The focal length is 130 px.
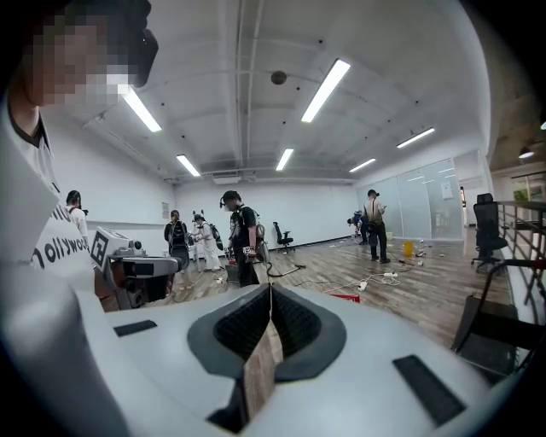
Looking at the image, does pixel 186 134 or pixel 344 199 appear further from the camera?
pixel 344 199

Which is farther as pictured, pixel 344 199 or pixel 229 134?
pixel 344 199

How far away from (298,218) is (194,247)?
385.1cm

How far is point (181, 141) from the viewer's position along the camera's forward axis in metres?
2.54

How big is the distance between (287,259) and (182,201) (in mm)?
4400

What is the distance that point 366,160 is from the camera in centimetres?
367.0

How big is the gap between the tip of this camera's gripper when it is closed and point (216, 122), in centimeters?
342.6

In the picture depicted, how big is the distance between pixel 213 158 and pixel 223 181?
0.90m

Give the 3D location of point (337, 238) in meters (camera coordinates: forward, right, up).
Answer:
(5.525, 3.014, -0.771)

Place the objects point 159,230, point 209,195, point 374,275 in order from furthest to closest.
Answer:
point 209,195
point 159,230
point 374,275

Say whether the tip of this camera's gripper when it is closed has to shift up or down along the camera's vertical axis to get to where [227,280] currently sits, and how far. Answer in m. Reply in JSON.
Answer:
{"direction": "down", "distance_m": 1.137}

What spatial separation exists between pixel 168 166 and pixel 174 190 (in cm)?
130.4

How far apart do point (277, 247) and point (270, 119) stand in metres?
4.22

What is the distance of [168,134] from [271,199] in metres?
3.90

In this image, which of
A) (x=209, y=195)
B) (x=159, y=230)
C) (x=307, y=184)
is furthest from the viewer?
(x=307, y=184)

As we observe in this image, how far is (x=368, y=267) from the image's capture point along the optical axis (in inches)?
84.01

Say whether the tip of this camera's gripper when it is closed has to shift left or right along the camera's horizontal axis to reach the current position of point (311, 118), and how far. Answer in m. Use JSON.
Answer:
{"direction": "right", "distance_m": 0.695}

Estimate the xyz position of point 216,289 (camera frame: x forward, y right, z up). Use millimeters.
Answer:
(2100, -1006, -1241)

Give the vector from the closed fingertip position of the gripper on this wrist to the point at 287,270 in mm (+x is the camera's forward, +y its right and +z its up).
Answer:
(2650, 371, -1041)

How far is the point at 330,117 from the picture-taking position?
2727 millimetres

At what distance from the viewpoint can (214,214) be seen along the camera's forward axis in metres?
4.64

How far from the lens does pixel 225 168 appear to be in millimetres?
4339

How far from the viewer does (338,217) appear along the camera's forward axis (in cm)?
558.5

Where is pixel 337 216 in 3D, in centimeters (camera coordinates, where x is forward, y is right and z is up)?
(558.0, 303.3, 24.7)

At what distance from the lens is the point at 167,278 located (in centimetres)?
18.2

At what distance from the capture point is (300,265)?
3.06 m

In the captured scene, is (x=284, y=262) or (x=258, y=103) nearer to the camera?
(x=258, y=103)
